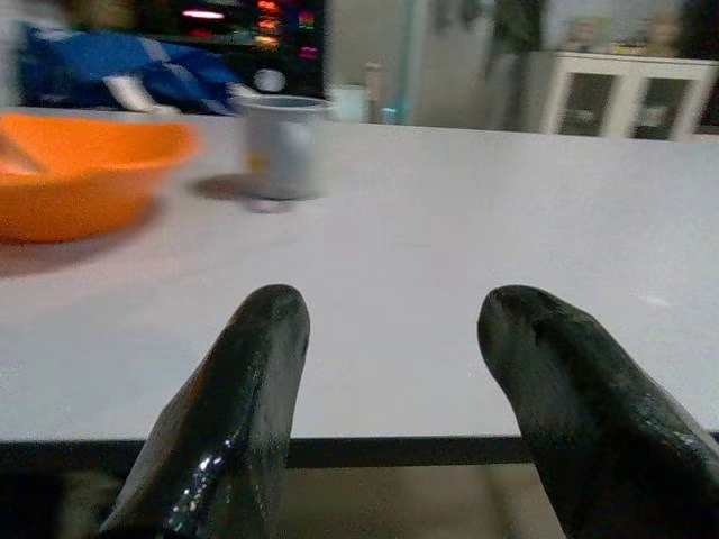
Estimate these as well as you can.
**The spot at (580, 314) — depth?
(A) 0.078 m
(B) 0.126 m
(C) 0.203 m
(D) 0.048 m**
A

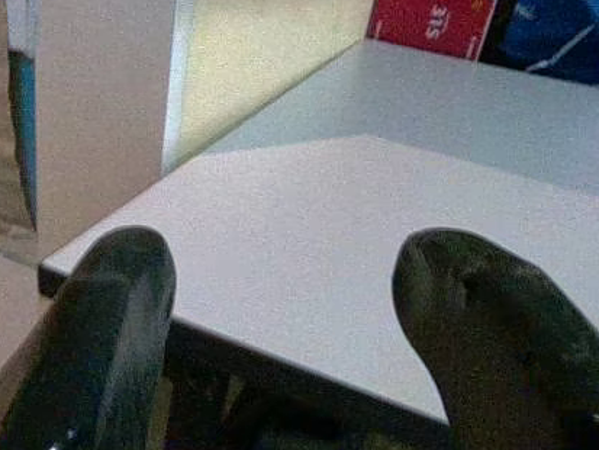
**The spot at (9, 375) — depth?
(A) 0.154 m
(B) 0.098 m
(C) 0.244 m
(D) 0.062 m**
D

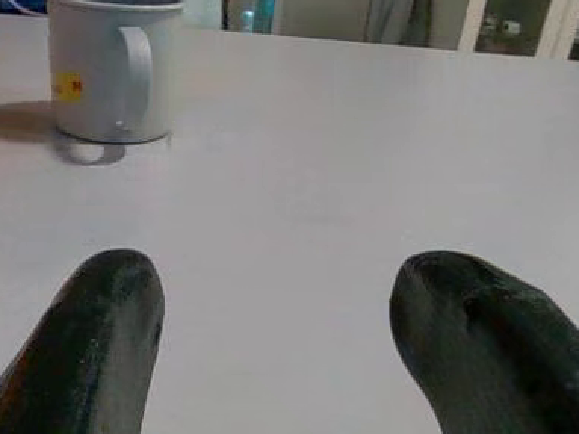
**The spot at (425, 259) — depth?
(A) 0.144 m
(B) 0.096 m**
B

